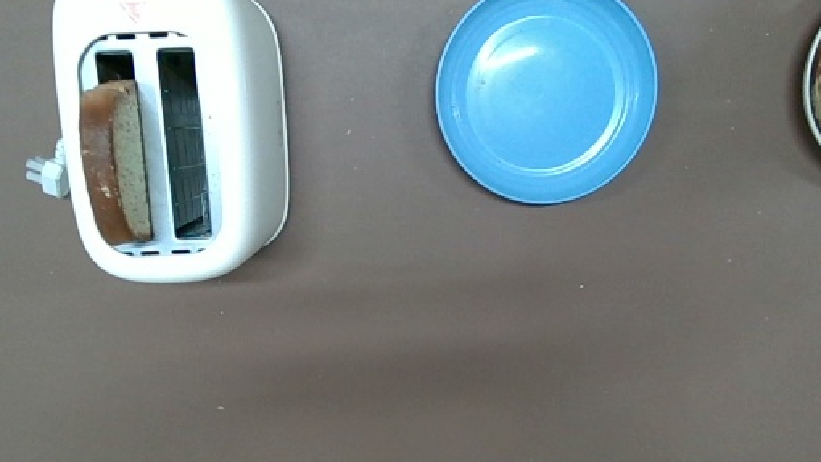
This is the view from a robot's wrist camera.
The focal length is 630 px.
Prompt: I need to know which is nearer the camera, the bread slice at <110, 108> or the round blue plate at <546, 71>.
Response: The bread slice.

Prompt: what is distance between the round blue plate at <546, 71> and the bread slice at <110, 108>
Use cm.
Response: 37.4cm.

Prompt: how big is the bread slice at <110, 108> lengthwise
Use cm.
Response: 9.8cm.

